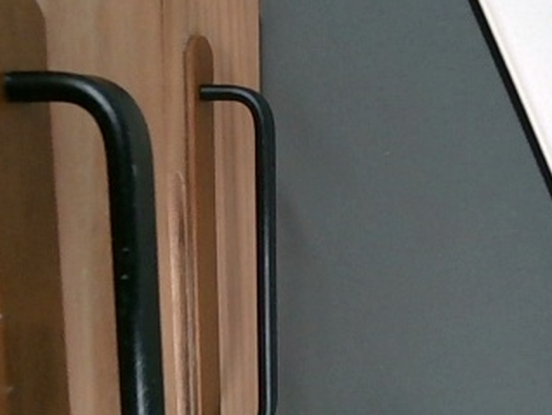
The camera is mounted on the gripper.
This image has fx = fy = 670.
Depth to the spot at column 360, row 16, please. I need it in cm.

around 40.6 centimeters

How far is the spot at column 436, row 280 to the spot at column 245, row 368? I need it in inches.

around 5.3 inches

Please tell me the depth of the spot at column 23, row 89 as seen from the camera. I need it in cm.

around 15.8 centimeters

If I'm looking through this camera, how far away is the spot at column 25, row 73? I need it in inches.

around 6.3 inches

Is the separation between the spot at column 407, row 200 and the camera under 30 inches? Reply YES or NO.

YES

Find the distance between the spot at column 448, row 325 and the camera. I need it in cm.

around 42.2 centimeters

